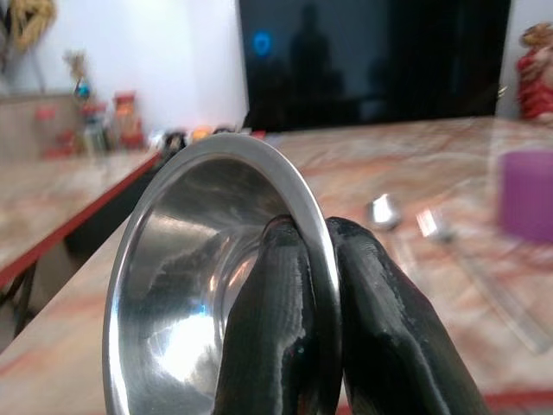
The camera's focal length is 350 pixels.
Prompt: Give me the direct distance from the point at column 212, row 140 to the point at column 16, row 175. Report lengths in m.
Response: 1.016

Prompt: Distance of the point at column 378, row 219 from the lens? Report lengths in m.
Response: 0.396

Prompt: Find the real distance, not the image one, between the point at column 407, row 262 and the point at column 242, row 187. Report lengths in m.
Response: 0.239

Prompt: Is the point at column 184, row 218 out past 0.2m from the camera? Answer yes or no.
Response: No.

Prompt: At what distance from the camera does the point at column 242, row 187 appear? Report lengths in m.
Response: 0.133

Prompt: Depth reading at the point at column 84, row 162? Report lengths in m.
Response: 0.950

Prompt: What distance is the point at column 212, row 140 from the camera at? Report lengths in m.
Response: 0.119

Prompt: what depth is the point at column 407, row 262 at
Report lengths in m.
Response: 0.320

